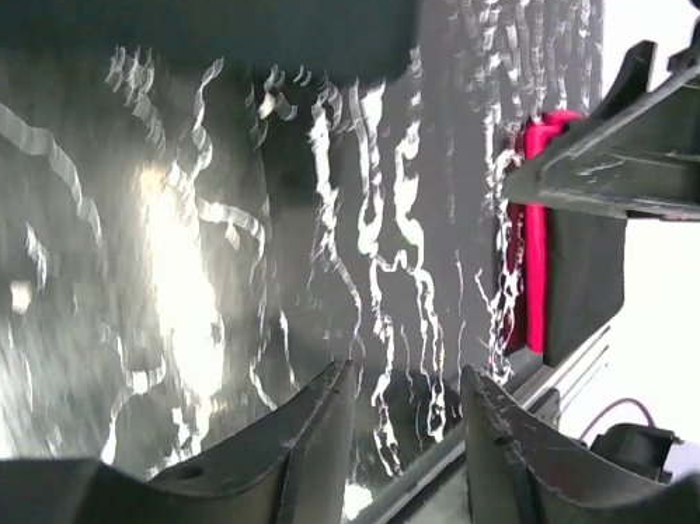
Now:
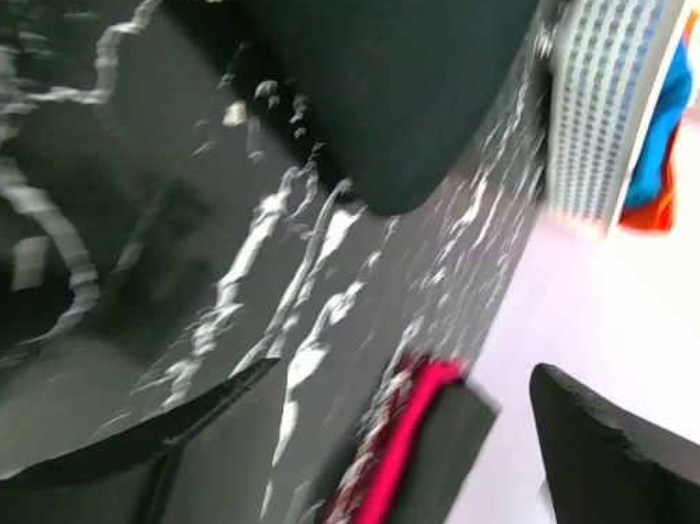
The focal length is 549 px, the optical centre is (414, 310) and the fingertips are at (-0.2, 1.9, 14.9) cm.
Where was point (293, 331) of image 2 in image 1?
[383, 181]
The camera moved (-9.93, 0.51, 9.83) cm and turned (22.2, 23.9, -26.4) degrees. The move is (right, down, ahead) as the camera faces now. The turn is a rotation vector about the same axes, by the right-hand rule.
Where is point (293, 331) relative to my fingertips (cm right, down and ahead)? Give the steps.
Same point in image 1: (383, 181)
Lens distortion: small
Corrected for the turn = (383, 181) rotated by (-22.2, -23.9, 26.4) degrees = (160, 333)
Shift in x = 160 - 293 = -133 px
Pixels from centre = 160 - 414 = -254 px
Depth = (focal length * move right - pixels from centre * move ahead) / shift = (549 * (-9.93) - (-254) * 9.83) / (-133) = (-5451.57 - (-2496.82)) / (-133) = -2954.75 / (-133) = 22.2 cm
Right of the camera = (x - centre x) * depth / focal length = (293 - 414) * 22.2 / 549 = -4.9 cm
Down from the camera = (y - centre y) * depth / focal length = (331 - 310) * 22.2 / 549 = 0.8 cm
From the fingertips = (right, down, depth) - fingertips = (-4.9, 0.8, 22.2) - (-0.2, 1.9, 14.9) = (-4.7, -1.1, 7.3) cm
Is that point where the fingertips would close? no
